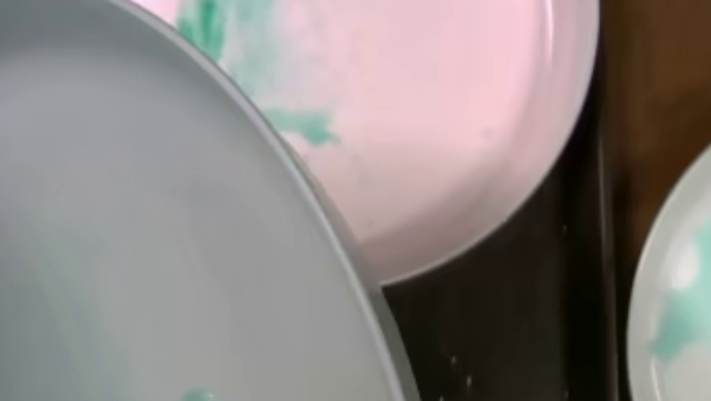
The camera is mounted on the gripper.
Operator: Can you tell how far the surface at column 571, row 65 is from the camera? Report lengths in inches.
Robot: 8.8
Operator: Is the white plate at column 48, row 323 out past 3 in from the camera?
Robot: yes
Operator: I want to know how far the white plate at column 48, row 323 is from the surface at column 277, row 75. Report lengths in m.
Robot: 0.128
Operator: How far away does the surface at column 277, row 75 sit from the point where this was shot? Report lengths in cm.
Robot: 24.5
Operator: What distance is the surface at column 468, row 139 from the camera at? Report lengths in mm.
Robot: 237
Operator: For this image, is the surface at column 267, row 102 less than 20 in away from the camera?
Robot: yes
